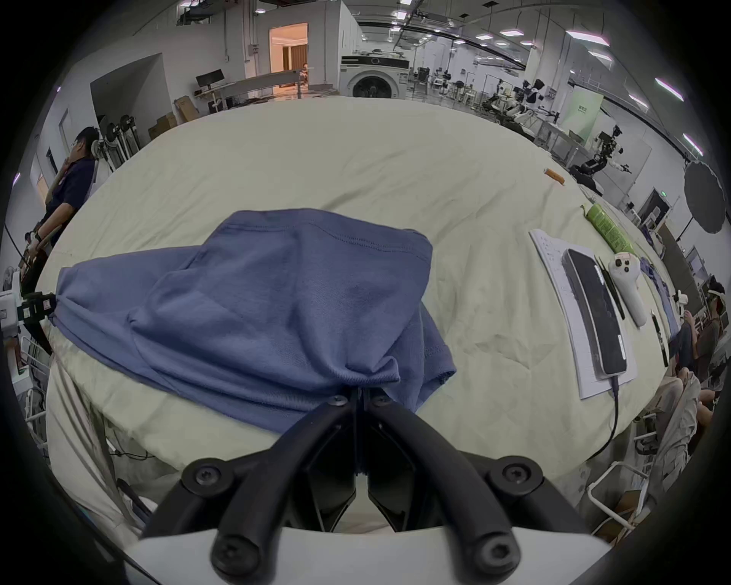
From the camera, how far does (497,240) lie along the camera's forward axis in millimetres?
210

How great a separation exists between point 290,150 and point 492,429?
1.443ft

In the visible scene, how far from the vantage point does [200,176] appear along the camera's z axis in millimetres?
268

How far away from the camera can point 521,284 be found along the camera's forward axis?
0.588 feet

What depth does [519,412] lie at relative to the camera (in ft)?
0.39

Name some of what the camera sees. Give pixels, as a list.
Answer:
- blue shirt (254, 301)

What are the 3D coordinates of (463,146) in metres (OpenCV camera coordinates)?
(0.210, -0.313, 0.363)

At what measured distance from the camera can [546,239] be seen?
0.730ft

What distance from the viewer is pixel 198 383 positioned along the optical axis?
0.12 m

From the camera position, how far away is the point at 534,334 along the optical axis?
0.15 m

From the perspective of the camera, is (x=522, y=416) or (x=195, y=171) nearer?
(x=522, y=416)

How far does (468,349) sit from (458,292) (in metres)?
0.05

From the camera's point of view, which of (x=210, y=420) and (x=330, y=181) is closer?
(x=210, y=420)

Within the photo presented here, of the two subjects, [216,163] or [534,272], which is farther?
[216,163]

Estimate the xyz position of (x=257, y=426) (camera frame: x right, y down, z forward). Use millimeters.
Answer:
(-72, 88, 114)

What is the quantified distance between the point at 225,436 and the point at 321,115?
2.154ft

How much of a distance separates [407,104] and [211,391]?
0.94 m

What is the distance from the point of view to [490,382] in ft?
0.43
